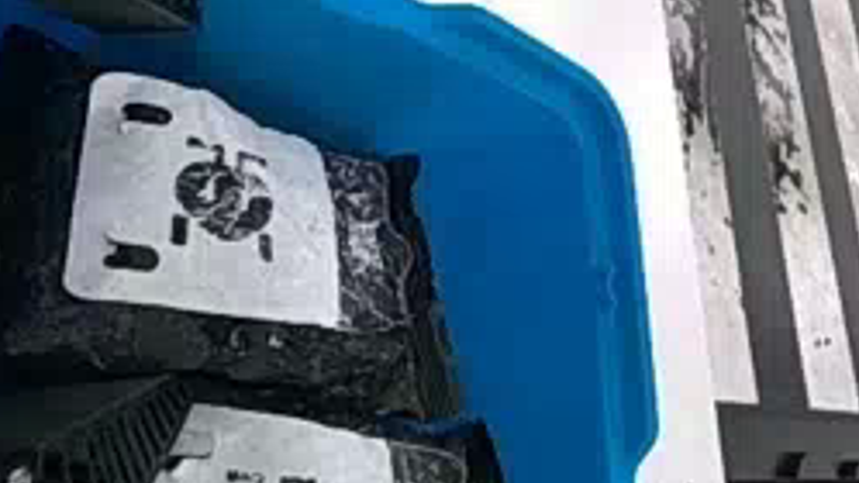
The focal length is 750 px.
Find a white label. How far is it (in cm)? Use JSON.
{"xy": [205, 236], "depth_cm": 17.8}
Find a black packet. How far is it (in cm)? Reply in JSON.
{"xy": [22, 336], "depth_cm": 15.1}
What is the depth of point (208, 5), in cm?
19.3
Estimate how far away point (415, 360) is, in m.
0.21
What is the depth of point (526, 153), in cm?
25.9
